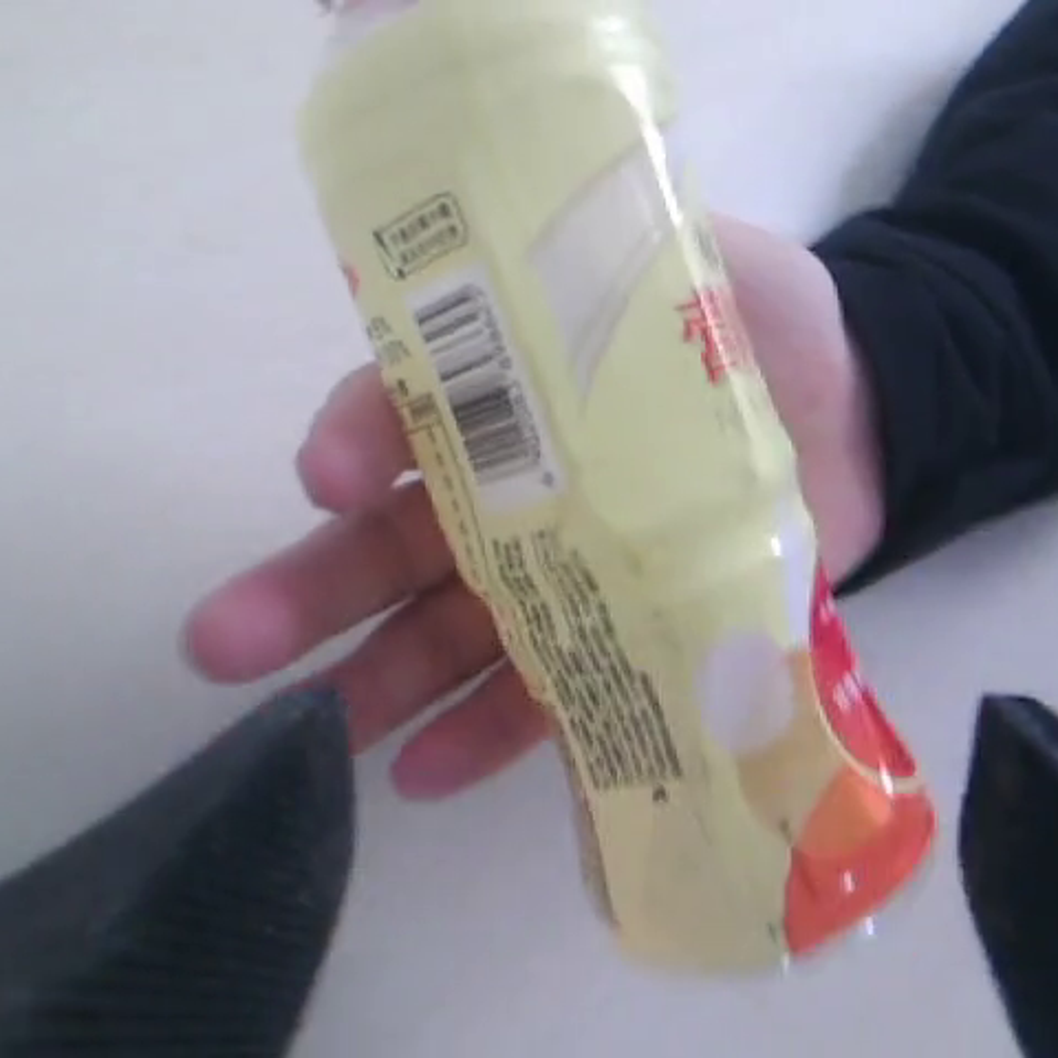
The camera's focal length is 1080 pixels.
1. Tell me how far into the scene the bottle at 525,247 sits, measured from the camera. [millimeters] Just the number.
121
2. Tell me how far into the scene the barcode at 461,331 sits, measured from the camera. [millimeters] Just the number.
126
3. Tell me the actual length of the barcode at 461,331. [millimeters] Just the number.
23
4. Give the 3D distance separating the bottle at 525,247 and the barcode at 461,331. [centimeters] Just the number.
1.3
